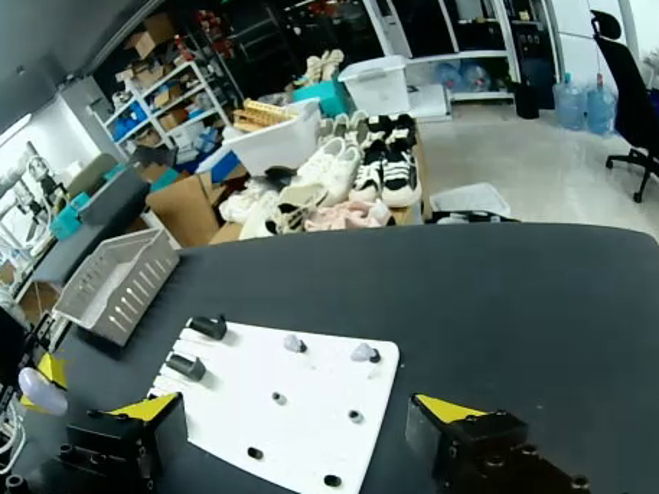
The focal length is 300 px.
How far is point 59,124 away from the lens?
3071 mm

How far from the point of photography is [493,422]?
0.068 m

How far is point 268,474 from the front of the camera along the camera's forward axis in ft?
0.687

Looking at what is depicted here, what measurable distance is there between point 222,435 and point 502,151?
229.8 cm

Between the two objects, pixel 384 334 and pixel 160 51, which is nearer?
pixel 384 334

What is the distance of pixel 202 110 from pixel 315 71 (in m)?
2.511

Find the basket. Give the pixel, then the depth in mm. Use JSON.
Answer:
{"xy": [120, 284], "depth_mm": 427}

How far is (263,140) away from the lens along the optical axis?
120.5cm

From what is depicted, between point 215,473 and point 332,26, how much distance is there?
362.6cm

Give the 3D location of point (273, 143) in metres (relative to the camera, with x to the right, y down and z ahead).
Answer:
(-0.224, -0.439, 1.207)

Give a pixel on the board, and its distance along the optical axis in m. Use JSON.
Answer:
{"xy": [279, 408], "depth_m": 0.260}

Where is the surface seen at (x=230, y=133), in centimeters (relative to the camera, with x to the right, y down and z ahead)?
(-44.0, -53.6, 128.1)

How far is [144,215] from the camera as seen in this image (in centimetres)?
140.9

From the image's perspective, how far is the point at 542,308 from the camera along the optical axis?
0.818 feet

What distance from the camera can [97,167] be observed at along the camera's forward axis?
281.3 cm

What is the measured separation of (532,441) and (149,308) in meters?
0.593

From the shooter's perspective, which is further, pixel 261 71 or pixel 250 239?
pixel 261 71

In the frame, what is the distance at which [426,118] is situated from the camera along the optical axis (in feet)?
4.008

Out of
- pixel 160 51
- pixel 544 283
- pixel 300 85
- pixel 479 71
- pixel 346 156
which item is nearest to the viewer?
pixel 544 283
